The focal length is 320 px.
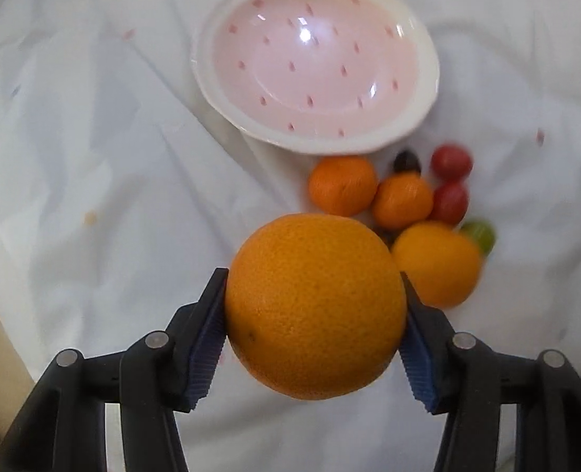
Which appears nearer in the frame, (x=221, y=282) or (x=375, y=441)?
(x=221, y=282)

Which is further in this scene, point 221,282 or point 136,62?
point 136,62

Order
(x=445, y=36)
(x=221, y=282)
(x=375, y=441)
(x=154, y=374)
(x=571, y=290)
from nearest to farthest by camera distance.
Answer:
1. (x=154, y=374)
2. (x=221, y=282)
3. (x=375, y=441)
4. (x=571, y=290)
5. (x=445, y=36)

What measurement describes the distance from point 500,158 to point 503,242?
7.7 centimetres

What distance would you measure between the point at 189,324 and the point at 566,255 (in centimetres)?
32.2

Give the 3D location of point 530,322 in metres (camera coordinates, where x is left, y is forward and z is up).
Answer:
(-0.209, 0.222, -0.085)

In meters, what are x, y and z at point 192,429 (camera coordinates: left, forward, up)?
(0.073, 0.199, -0.143)

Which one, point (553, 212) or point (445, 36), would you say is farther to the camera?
point (445, 36)

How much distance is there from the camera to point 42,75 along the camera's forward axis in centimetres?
22.7

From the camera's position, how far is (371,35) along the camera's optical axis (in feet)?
0.861

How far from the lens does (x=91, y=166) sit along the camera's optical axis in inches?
8.56

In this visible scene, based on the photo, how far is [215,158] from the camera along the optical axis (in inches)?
9.25

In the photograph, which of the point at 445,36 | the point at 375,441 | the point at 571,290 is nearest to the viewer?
the point at 375,441

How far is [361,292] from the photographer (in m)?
0.087

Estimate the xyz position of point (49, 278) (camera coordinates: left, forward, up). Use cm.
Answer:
(19.5, 20.8, -4.1)

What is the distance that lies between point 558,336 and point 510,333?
74 mm

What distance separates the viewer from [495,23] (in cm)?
25.7

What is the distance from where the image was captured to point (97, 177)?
0.710ft

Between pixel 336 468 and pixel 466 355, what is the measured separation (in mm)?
198

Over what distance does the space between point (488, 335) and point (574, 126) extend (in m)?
0.257

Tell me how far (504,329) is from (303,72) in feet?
0.935

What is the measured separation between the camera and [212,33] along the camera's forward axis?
0.240 meters

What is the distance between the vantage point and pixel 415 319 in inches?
3.54
